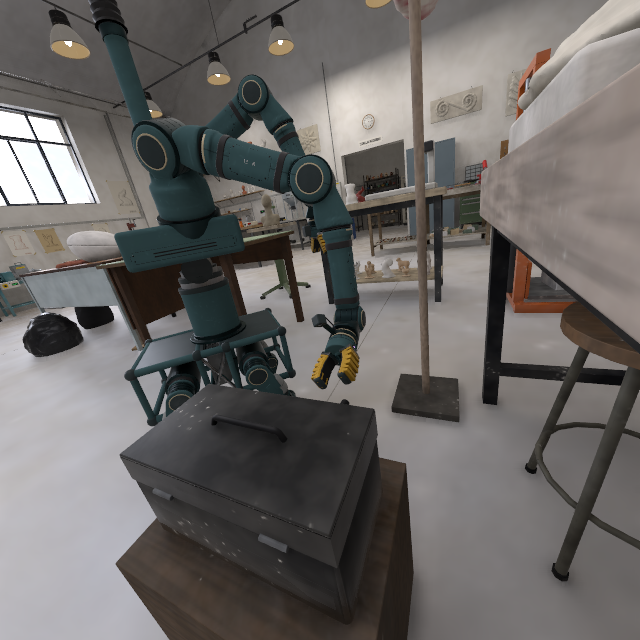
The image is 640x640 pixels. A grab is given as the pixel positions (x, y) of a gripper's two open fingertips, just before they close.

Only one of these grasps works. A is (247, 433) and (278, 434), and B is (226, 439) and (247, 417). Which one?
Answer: B

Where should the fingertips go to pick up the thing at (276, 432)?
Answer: [[232, 442], [255, 418]]

